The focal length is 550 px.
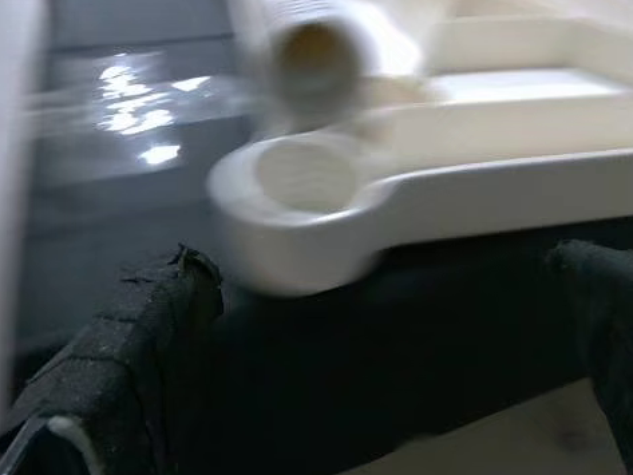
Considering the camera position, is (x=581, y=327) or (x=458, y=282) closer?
(x=581, y=327)

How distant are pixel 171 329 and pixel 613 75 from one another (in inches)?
14.08

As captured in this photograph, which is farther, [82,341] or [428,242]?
[428,242]

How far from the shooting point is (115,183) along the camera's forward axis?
24.2cm

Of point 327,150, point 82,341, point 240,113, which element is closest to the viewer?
point 82,341

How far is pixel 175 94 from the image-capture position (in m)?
0.304

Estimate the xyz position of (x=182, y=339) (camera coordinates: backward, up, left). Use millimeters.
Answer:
(-85, -15, 20)

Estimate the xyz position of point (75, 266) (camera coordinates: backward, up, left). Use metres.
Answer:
(-0.204, -0.010, 0.087)

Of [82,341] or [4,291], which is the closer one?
[82,341]

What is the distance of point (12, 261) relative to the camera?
21.0 centimetres

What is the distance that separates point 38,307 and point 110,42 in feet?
0.758

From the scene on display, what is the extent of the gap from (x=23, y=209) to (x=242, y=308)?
0.374ft

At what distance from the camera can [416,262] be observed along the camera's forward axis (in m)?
0.196

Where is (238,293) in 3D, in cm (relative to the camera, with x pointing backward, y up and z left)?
(-18.9, -1.9, 2.6)

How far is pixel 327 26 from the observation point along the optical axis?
18.9 cm

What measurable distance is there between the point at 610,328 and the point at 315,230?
0.096 m

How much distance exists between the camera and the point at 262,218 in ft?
0.535

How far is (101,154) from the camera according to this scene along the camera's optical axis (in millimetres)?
260

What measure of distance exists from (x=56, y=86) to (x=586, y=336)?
1.026ft

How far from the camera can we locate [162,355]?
0.256ft

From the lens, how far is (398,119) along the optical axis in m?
0.230

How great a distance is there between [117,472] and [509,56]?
13.27 inches

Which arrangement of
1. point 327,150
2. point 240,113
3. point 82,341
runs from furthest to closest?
point 240,113 > point 327,150 > point 82,341
